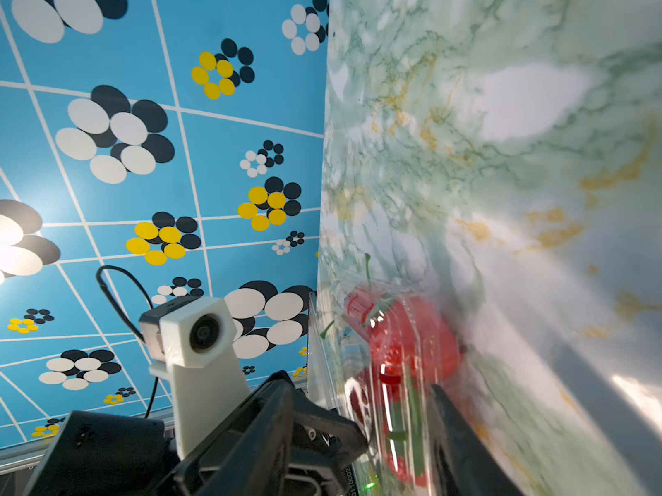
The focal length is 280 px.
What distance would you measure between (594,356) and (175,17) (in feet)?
1.359

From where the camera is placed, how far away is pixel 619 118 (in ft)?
0.205

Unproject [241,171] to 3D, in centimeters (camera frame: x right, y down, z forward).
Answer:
(-12.6, -10.4, 40.7)

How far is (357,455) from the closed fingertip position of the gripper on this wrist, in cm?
8.3

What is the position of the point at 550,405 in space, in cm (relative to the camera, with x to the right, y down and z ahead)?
(7.2, 4.8, 8.6)

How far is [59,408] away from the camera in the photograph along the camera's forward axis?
1.913 ft

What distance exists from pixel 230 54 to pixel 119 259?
32.1 cm

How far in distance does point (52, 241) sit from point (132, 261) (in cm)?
8.8

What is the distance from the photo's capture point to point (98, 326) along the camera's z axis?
0.500m

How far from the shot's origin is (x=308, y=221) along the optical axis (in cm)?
48.4

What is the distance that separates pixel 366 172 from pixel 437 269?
109 mm

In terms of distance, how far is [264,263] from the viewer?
51.0cm

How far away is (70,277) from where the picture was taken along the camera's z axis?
437 mm

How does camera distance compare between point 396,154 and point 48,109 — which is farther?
point 48,109

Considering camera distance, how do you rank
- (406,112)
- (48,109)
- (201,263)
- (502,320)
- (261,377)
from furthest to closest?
1. (261,377)
2. (201,263)
3. (48,109)
4. (406,112)
5. (502,320)

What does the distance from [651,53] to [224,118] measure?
1.270 ft

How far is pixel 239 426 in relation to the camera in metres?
0.183

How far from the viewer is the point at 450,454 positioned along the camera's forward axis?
68 mm

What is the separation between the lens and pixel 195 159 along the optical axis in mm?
383

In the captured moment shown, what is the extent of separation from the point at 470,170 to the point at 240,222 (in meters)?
0.396

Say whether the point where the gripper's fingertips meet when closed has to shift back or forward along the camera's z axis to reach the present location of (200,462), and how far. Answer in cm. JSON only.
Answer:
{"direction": "forward", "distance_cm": 6.0}

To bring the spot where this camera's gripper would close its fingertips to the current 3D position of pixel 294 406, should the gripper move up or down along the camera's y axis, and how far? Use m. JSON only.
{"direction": "down", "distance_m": 0.038}

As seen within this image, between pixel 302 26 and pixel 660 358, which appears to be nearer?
pixel 660 358

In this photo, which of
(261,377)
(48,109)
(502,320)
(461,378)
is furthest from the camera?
(261,377)

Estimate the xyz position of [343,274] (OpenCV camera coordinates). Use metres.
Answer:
(0.016, 0.027, 0.308)

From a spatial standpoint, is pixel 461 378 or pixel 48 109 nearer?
pixel 461 378

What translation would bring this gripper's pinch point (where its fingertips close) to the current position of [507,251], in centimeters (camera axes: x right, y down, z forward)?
(5.7, -4.8, 0.2)
